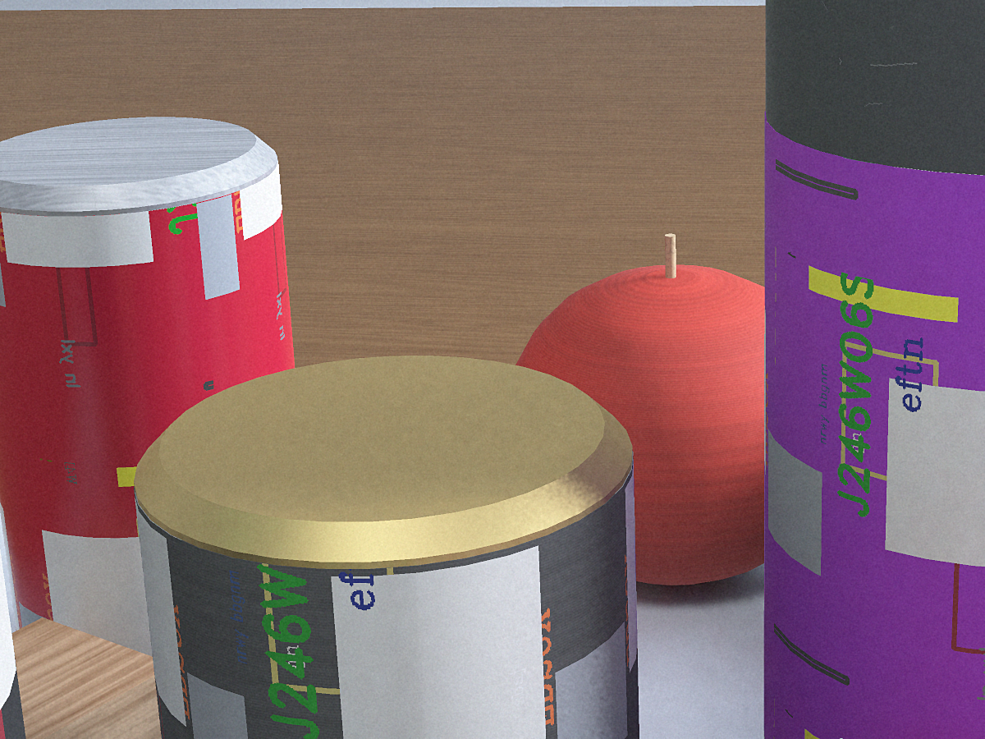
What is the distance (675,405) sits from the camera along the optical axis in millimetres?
464

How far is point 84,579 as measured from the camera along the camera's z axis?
0.43 m

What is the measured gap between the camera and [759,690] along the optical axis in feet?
1.49

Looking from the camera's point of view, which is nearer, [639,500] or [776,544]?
[776,544]

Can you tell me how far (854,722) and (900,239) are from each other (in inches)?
3.06

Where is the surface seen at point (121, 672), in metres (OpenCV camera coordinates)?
(-0.072, 0.059, 0.405)

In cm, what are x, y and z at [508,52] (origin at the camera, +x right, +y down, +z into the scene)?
(3.3, -64.4, 423.8)

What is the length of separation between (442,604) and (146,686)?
14.0 centimetres

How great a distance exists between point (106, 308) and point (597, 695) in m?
0.15

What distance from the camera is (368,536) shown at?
27.7cm

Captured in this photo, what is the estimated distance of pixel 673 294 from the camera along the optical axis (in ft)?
1.58

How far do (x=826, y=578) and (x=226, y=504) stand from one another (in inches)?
3.63

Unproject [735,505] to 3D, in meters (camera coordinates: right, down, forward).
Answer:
(0.055, 0.031, 0.468)

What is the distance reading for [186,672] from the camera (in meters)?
0.30

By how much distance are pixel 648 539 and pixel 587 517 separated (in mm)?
186

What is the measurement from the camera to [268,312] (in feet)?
1.41

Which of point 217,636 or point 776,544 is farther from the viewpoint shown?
point 776,544

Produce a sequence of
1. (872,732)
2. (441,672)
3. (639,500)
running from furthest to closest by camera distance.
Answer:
(639,500)
(872,732)
(441,672)

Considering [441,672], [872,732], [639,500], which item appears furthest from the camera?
[639,500]

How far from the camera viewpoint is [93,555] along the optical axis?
42.8cm

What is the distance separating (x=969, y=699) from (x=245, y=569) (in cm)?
10.8

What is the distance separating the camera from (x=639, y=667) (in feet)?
1.53
